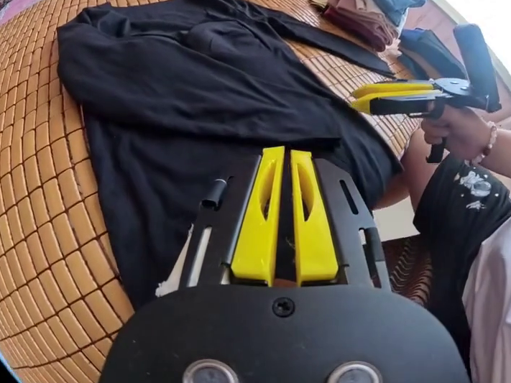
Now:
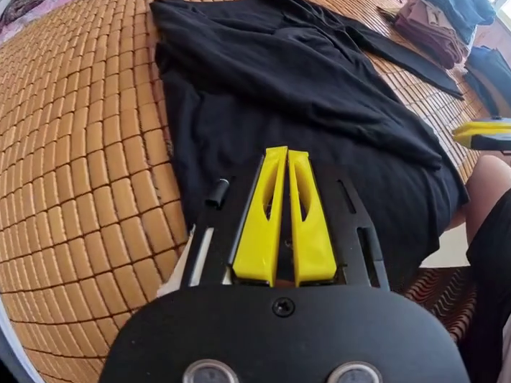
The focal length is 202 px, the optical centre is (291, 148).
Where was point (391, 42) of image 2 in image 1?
[318, 30]
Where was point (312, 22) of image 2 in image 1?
[234, 16]
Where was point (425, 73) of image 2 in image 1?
[352, 56]
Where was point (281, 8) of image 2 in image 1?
[205, 6]
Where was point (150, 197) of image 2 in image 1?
[76, 194]
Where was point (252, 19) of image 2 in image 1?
[174, 18]
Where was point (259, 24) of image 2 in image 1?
[180, 22]
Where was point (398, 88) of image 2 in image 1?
[321, 71]
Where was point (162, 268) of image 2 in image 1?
[91, 260]
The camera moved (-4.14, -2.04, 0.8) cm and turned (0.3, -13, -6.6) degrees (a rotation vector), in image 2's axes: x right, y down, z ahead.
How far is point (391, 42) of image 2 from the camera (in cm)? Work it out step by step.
Match in image 1: (318, 30)
Lens distortion: too large to triangulate
Depth ≈ 40.9 cm
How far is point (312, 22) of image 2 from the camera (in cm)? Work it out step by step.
Match in image 1: (234, 16)
Lens distortion: too large to triangulate
Depth ≈ 33.4 cm
